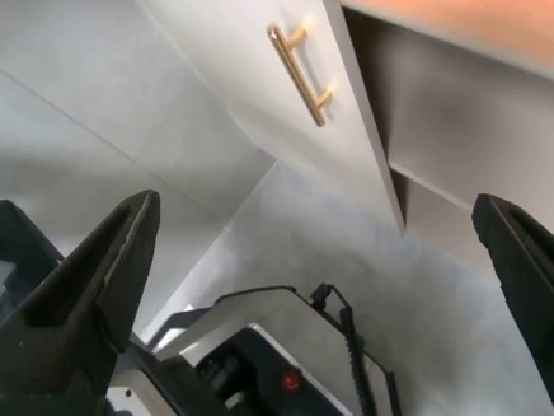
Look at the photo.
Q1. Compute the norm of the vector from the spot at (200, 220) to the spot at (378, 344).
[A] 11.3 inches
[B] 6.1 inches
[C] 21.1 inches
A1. C

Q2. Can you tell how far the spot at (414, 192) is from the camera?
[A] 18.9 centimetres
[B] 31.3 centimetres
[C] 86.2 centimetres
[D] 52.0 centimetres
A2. C

